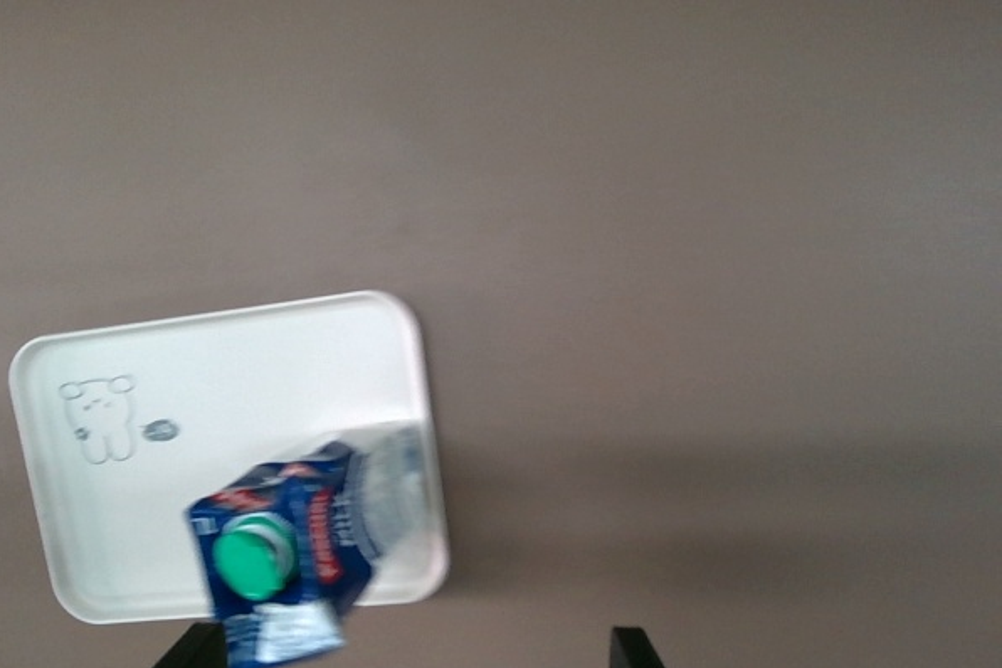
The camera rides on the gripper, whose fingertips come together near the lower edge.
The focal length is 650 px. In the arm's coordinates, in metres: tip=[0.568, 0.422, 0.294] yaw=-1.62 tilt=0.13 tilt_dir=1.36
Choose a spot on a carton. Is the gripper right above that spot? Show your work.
Carton: at (283, 556)
Spot straight below the gripper: (503, 453)
Error right in the picture ~ -0.087 m
Error up in the picture ~ -0.019 m
Picture right, in the arm's axes = (cos(yaw), sin(yaw)) = (cos(-1.62), sin(-1.62)) = (-0.049, -0.999)
Picture up, in the arm's axes = (-sin(yaw), cos(yaw)) = (0.999, -0.049)
Move = error right * picture right + error up * picture up = -0.087 * (-0.049, -0.999) + (-0.019) * (0.999, -0.049) = (-0.015, 0.088) m
Goal = tip + move = (0.568, 0.422) + (-0.015, 0.088) = (0.553, 0.510) m
Distance to move = sqrt((-0.015)**2 + 0.088**2) = 0.089 m
Lined up (within 0.02 m)? 0.089 >= 0.02, so no
